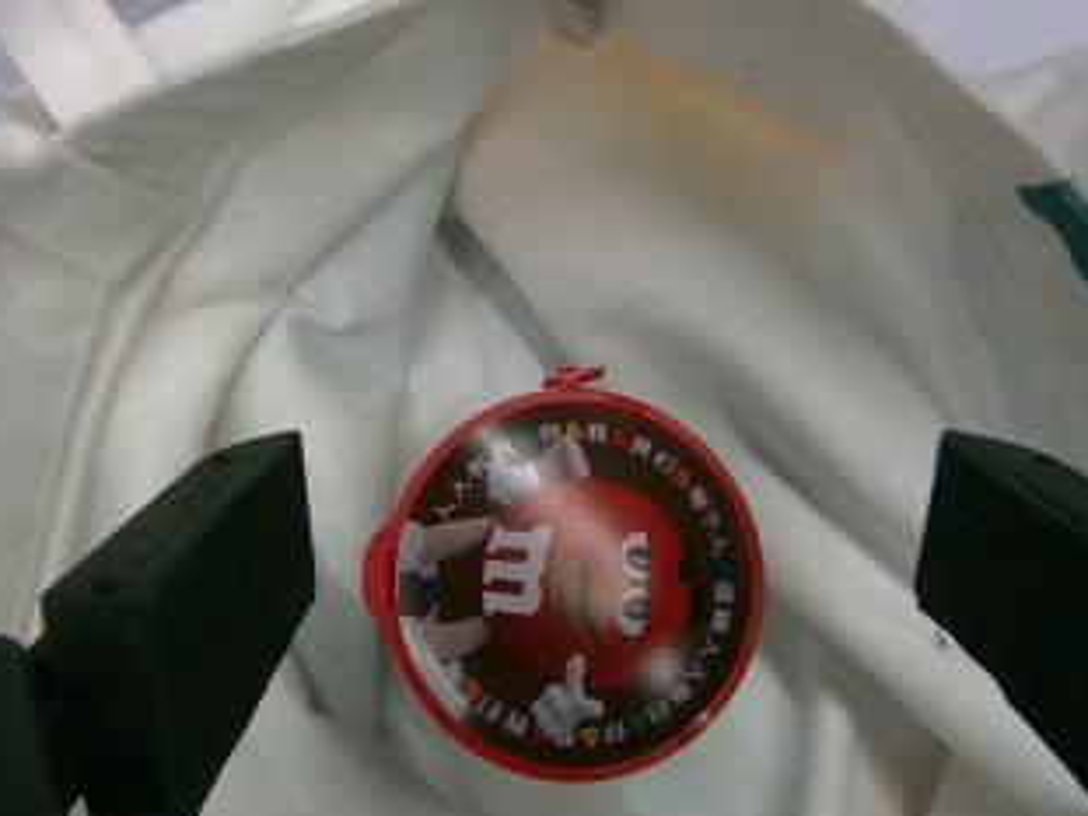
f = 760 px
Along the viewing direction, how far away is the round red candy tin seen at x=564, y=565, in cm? Roughly 12.3 centimetres from the viewpoint.
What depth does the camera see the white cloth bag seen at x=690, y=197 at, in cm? Roughly 17.1 centimetres.
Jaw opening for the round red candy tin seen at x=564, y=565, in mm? I'd put it at 63 millimetres.
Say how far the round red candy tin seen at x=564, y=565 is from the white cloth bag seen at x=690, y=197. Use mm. They're about 92 millimetres apart.
